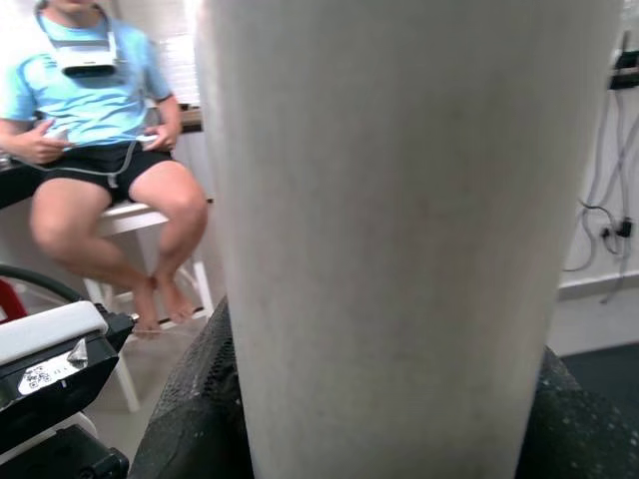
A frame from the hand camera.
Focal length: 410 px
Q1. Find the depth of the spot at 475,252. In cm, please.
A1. It's roughly 5.0 cm from the lens.

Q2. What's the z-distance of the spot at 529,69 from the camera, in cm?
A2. That's 4.4 cm.

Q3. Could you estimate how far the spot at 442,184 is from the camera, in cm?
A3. Roughly 4.7 cm.

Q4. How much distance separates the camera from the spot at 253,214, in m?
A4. That's 0.055 m.

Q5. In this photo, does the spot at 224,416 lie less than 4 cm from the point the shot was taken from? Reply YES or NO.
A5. NO

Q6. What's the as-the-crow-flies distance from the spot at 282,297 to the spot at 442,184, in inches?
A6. Roughly 1.0 in.

